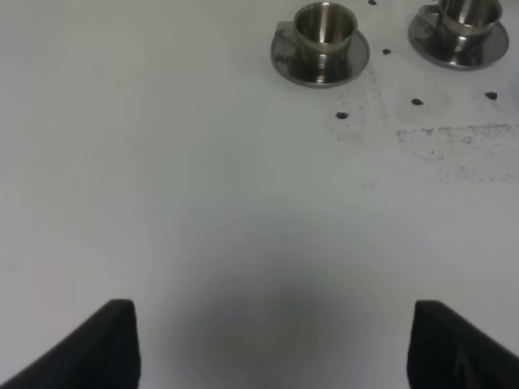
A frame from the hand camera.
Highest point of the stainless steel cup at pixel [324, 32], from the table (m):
0.04
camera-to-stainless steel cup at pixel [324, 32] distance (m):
0.45
